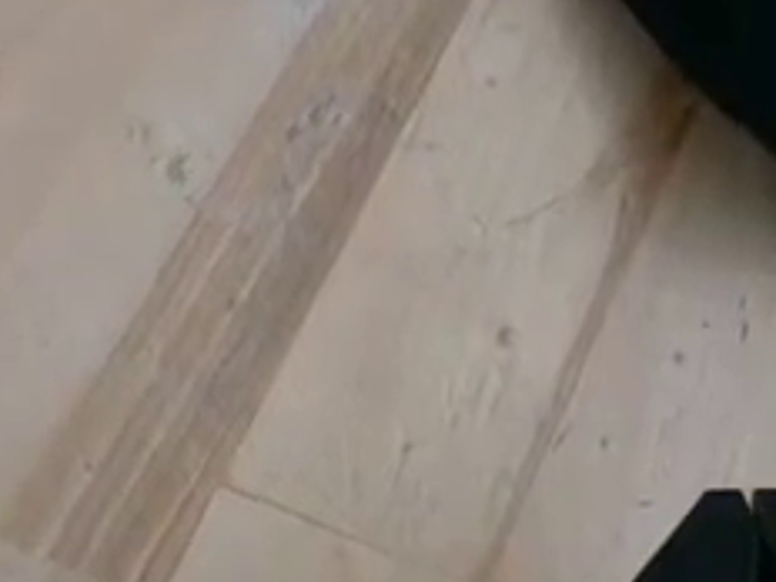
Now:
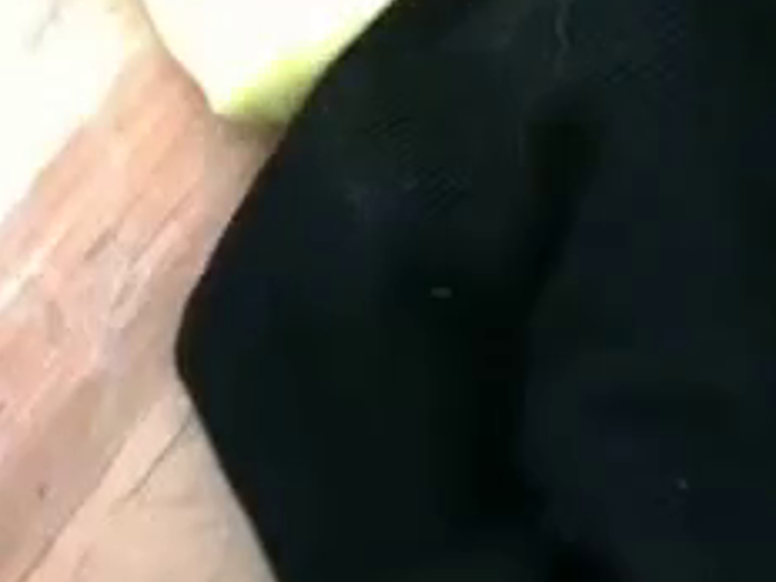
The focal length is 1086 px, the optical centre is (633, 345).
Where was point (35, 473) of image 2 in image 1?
[433, 9]
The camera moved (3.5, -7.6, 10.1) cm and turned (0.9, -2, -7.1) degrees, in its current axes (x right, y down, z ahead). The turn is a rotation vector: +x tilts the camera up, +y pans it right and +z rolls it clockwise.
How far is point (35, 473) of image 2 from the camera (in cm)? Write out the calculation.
Same point in image 1: (433, 9)
Lens distortion: small
Without the rotation = (433, 9) rotated by (-0.9, 2, 7.1) degrees = (514, 10)
Shift in x = 514 - 35 = 479 px
Pixels from centre = 514 - 633 = -119 px
Depth = (focal length × move right - pixels from centre × move ahead) / shift = (1086 × 3.5 - (-119) × 10.1) / 479 = (3801 - (-1201.9)) / 479 = 5002.9 / 479 = 10.4 cm
